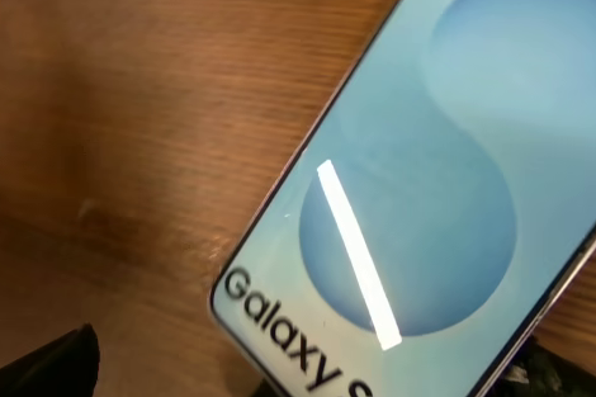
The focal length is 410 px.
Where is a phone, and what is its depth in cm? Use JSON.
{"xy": [479, 155], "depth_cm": 9.8}
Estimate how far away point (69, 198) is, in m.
0.147
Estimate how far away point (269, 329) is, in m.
0.110
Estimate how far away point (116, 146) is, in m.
0.143
